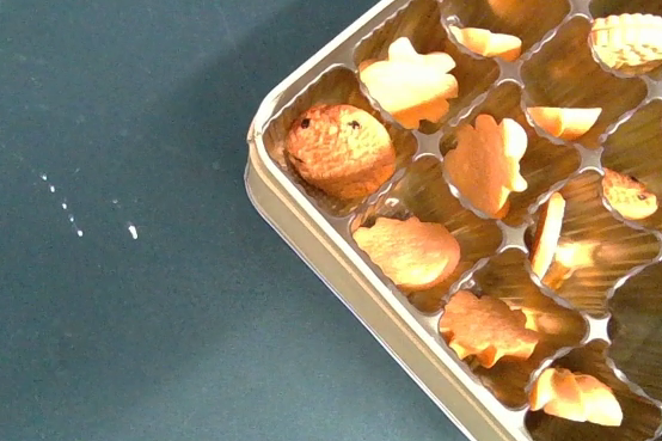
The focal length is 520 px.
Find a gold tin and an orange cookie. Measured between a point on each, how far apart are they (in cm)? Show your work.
Gold tin: pixel (659, 320), depth ≈ 20.1 cm
Orange cookie: pixel (409, 246), depth ≈ 19.0 cm
Gap across the image ≈ 10.4 cm
Depth gap = 20.1 − 19.0 = 1.1 cm
Straight-line distance = √(gap across the image² + depth gap²) = √(10.4² + 1.1²) = 10.5 cm
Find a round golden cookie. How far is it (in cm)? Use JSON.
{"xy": [338, 147], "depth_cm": 19.1}
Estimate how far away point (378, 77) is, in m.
0.19
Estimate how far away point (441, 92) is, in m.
0.20
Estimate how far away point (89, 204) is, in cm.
20.8
